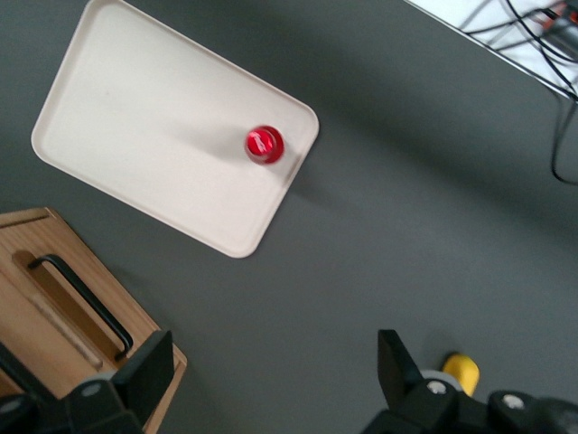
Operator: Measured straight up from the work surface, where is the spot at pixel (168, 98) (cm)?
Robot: ~0.0 centimeters
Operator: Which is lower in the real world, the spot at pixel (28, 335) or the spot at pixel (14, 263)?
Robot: the spot at pixel (14, 263)
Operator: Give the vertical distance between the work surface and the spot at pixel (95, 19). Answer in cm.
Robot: ~0.0 centimeters
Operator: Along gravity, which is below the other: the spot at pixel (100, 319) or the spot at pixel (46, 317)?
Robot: the spot at pixel (100, 319)
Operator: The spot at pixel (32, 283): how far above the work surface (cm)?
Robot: ~14.7 centimeters
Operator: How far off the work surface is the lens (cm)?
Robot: ~56.2 centimeters
